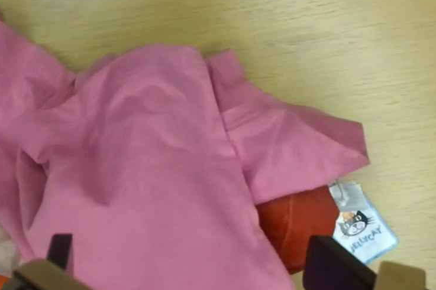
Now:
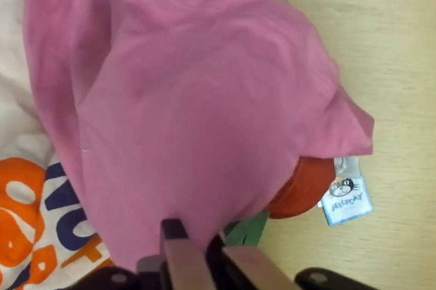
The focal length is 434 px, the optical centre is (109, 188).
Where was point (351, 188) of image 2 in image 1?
[365, 223]
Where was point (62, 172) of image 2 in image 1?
hidden
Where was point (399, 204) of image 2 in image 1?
[425, 228]
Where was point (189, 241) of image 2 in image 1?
on the gripper
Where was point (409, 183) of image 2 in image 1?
[428, 203]
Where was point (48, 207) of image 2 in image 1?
out of view
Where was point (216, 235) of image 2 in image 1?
on the gripper
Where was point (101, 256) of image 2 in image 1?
out of view
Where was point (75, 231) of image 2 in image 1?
out of view
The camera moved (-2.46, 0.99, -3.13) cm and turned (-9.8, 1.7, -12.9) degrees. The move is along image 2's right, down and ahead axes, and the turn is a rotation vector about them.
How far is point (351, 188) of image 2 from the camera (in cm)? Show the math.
Match in image 1: (365, 223)
Lens distortion: small
Corrected for the turn = (365, 223) rotated by (9.8, -1.7, 12.9) degrees = (340, 203)
Disparity in y = 203 − 188 = 15 px
Pixels from centre = 203 − 188 = 15 px
Depth = (focal length × move down − pixels from centre × move ahead) ÷ disparity = (434 × 0.99 − 15 × (-3.13)) ÷ 15 = (429.66 − (-46.95)) ÷ 15 = 476.61 ÷ 15 = 31.8 cm
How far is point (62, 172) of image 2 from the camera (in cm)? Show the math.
Match in image 1: hidden, so can't triangulate
Depth by eye ≈ 27.8 cm
